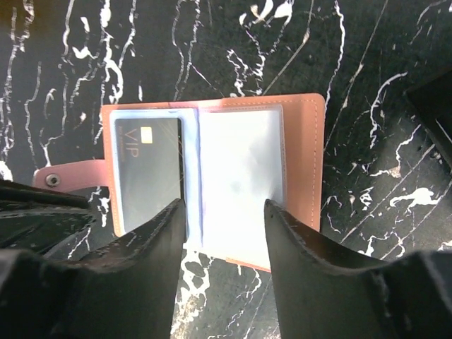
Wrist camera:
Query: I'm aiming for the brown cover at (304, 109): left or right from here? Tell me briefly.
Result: right
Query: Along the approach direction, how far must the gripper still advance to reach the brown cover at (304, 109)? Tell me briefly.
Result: About 4.1 cm, forward only.
